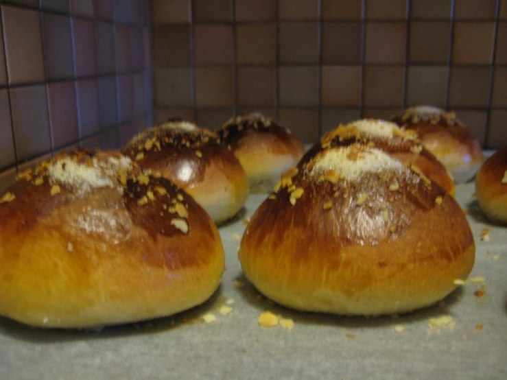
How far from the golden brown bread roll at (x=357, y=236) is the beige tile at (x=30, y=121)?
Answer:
8.8 in
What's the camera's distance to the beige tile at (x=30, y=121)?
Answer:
18.7 in
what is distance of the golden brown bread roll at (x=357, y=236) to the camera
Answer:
14.4 in
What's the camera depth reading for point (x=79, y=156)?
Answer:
15.3 in
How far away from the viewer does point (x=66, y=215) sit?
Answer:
14.3 in
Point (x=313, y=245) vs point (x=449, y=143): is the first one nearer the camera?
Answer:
Yep
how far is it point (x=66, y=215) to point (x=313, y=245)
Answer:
4.6 in
